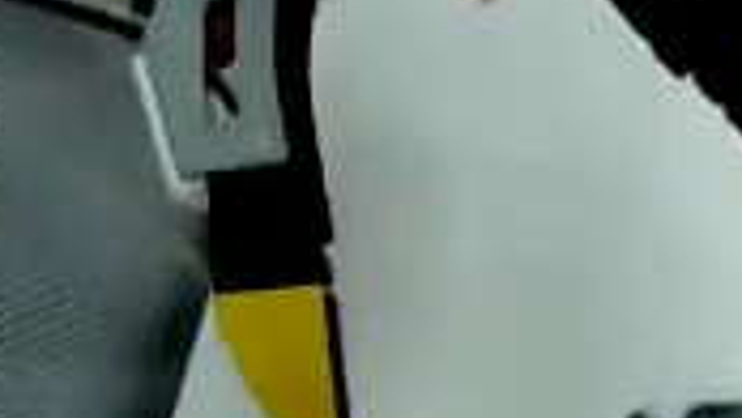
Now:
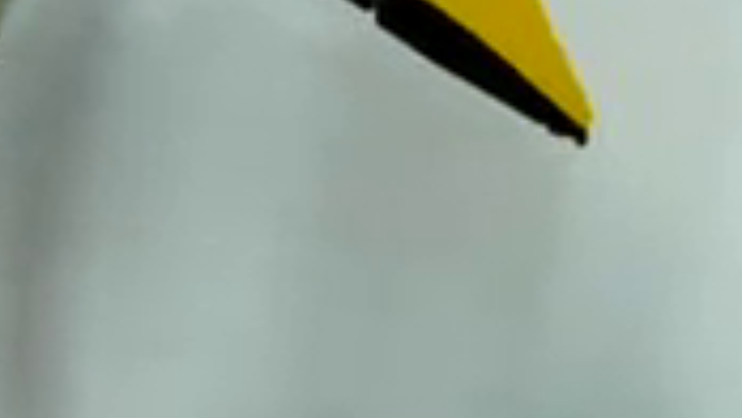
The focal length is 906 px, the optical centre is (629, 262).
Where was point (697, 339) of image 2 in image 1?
out of view
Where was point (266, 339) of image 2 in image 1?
[583, 315]
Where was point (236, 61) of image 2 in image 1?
[533, 121]
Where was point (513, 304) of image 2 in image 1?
out of view
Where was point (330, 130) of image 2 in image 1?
[619, 171]
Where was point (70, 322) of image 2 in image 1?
[395, 307]
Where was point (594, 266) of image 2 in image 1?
out of view
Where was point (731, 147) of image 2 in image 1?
out of view
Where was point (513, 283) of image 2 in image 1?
out of view
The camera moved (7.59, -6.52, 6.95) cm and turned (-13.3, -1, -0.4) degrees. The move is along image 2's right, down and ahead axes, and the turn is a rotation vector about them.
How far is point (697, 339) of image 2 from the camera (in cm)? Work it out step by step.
Match in image 1: out of view, so can't triangulate
Depth by eye ≈ 20.1 cm
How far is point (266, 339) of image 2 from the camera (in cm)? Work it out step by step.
Match in image 1: (583, 315)
Lens distortion: too large to triangulate
Depth by eye ≈ 20.0 cm
